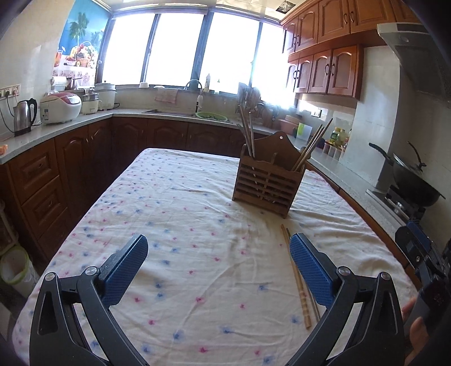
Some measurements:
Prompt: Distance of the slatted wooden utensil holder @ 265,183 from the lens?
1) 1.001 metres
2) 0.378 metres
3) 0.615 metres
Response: 2

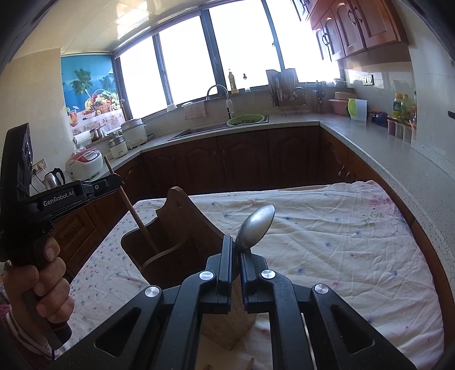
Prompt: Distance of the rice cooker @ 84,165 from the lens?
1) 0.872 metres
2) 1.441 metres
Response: 1

